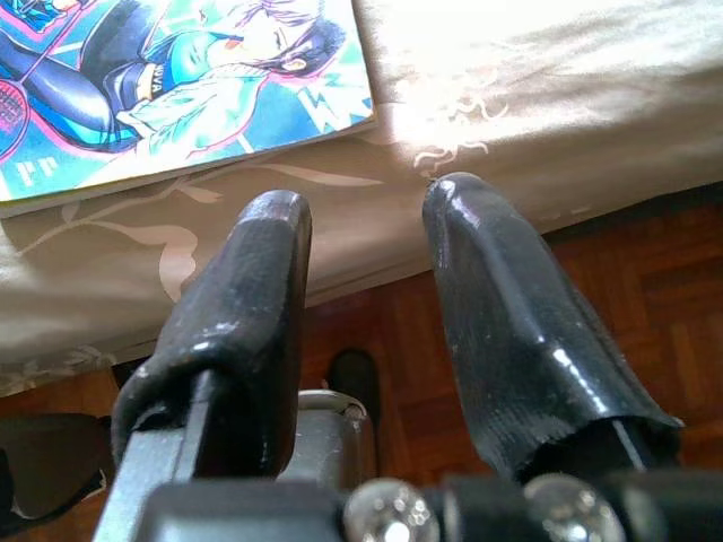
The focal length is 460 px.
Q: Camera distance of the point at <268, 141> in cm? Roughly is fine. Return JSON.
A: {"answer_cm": 22}
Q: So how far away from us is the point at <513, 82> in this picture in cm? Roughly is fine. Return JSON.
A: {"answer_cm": 23}
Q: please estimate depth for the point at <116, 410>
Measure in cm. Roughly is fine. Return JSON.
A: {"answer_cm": 7}
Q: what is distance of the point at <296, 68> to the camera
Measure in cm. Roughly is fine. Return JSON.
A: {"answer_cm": 23}
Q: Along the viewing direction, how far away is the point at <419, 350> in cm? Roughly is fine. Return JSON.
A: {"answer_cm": 72}
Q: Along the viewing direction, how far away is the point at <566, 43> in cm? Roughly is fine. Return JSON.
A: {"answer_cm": 23}
